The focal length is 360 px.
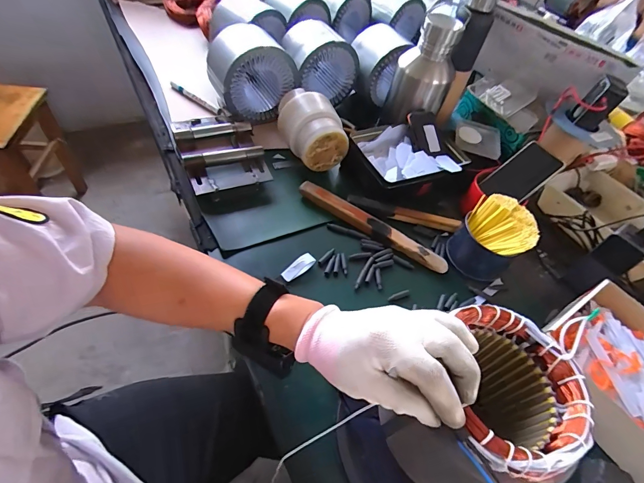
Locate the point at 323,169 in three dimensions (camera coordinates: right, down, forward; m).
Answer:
(0.003, -0.136, 0.673)

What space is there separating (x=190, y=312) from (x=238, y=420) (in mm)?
321

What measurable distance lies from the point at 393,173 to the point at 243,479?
3.159 feet

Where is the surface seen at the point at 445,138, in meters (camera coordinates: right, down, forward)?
(0.274, -0.228, 0.791)

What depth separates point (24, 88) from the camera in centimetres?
121.4

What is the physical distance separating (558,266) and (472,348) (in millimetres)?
454

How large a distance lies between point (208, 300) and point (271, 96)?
1.756 feet

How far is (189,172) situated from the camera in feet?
1.97

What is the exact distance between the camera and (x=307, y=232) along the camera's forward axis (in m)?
0.59

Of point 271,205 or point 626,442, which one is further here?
point 271,205

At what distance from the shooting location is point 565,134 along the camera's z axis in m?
0.76

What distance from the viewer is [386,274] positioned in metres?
0.57

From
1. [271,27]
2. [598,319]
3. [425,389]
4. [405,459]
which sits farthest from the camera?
[271,27]

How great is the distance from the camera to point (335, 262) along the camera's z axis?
0.56m

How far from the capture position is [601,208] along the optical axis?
2.576ft

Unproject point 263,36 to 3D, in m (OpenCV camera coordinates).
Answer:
(-0.123, -0.426, 0.743)

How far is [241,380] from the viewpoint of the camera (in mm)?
601

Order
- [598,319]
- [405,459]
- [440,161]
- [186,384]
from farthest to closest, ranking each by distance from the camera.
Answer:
1. [440,161]
2. [186,384]
3. [598,319]
4. [405,459]

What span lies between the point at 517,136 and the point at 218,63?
67.1 centimetres

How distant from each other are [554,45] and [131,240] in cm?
85.0

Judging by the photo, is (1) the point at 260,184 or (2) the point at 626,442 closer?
(2) the point at 626,442

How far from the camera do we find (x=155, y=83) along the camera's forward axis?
838mm
